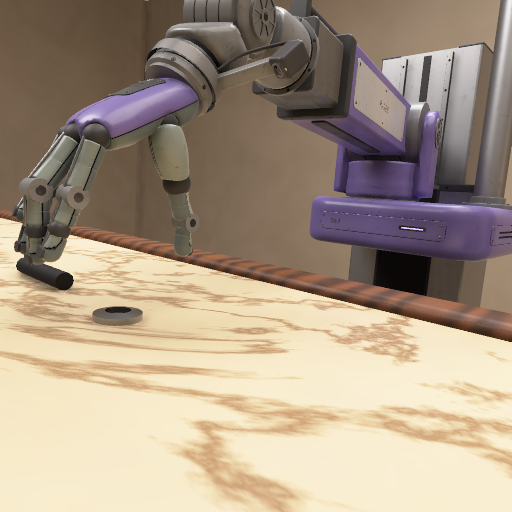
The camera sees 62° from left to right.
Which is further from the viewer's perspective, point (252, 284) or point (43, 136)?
point (43, 136)

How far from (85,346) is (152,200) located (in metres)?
4.24

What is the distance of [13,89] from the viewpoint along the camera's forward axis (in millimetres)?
3492

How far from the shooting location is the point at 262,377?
0.815 ft

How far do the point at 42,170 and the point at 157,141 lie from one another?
0.08 m

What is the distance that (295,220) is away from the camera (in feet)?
10.41

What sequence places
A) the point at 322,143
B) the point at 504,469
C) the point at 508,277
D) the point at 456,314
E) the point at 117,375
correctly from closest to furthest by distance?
the point at 504,469, the point at 117,375, the point at 456,314, the point at 508,277, the point at 322,143

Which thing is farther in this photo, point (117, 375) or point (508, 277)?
point (508, 277)

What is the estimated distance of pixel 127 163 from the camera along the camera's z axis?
434.2 cm

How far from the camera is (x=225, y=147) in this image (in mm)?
3620

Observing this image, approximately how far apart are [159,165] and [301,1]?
0.30 metres

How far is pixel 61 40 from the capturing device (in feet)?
12.17

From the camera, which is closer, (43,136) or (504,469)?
(504,469)

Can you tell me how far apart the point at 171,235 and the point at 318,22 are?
12.572 feet

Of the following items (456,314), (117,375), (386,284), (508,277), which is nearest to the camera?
(117,375)

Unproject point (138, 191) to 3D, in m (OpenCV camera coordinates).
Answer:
(-1.226, -0.673, 4.482)

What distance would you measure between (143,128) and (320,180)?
9.169 feet

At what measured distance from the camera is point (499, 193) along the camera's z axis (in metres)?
0.79

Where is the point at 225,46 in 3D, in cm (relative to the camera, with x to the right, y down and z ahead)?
(-2.5, -16.8, 34.6)

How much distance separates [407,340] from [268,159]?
3.08 meters

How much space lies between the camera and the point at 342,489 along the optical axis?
0.512 ft

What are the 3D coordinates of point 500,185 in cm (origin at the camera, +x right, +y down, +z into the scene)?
(44.9, -13.0, 79.0)

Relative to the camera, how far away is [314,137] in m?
3.02
